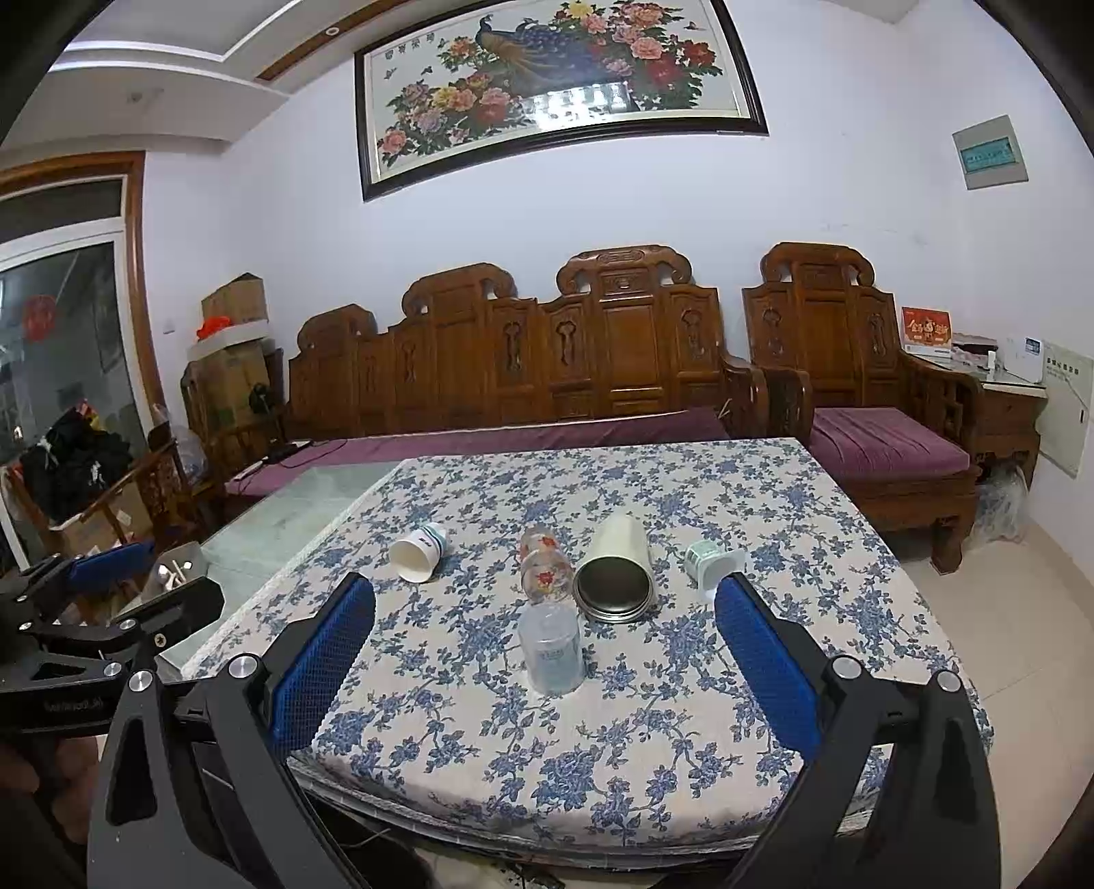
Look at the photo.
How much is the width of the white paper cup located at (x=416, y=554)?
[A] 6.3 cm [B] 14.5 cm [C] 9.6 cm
[A] 6.3 cm
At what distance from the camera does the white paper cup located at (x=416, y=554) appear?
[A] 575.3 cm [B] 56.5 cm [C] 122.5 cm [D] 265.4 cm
[B] 56.5 cm
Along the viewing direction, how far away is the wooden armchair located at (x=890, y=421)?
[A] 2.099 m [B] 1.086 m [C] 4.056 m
[B] 1.086 m
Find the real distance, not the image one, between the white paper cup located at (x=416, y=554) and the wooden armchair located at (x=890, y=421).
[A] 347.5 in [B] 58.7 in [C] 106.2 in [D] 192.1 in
[B] 58.7 in
